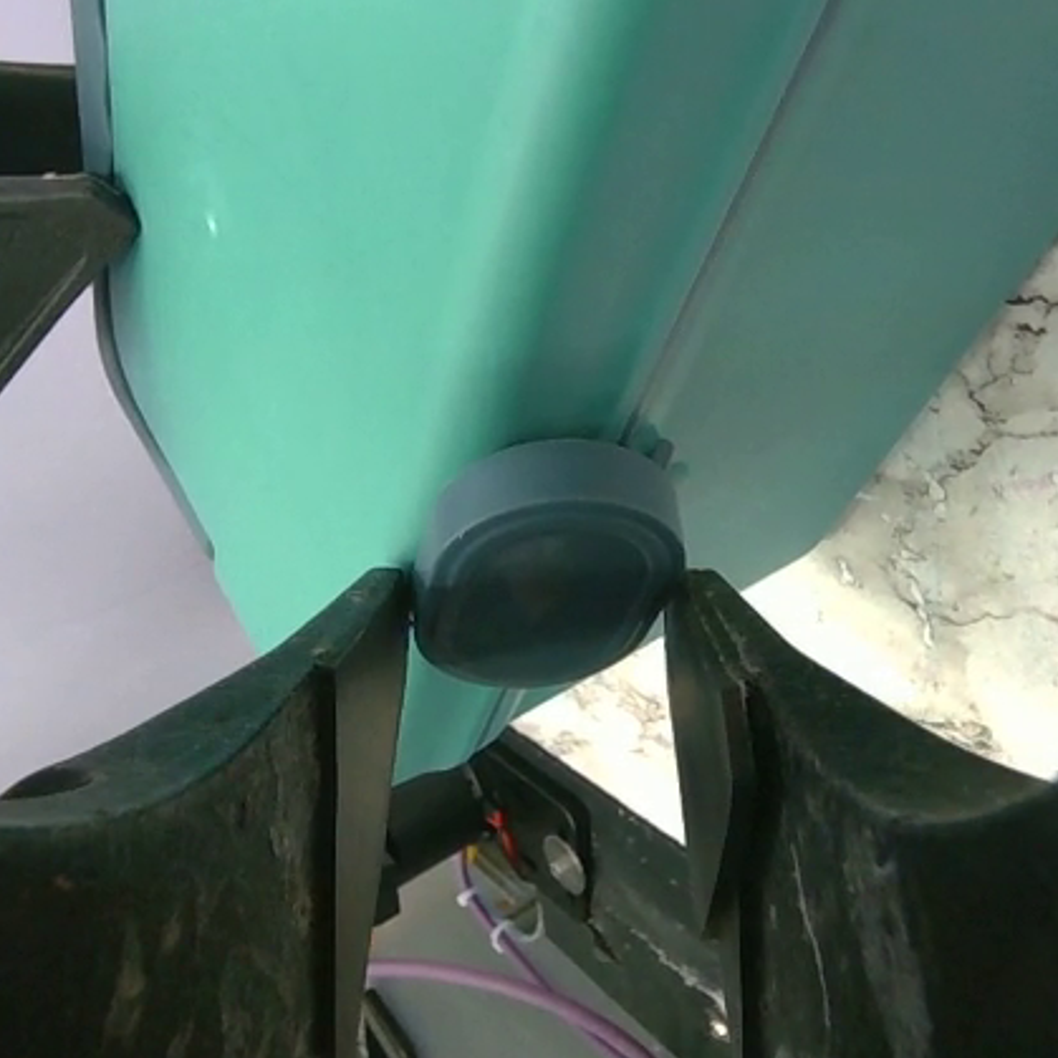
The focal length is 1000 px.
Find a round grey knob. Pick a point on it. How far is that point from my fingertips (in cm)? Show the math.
Where the fingertips would meet: pixel (537, 586), depth: about 14.9 cm
Round grey knob: pixel (546, 536), depth: about 13.2 cm
Forward = object depth - fingertip depth = 13.2 - 14.9 = -1.7 cm
Right of the fingertips: about 0.2 cm
Down from the fingertips: about -0.9 cm
Distance = sqrt(forward^2 + right^2 + down^2) = sqrt((-1.7)^2 + 0.2^2 + (-0.9)^2) = 1.9 cm
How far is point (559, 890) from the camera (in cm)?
49.1
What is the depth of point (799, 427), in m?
0.197
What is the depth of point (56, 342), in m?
0.616
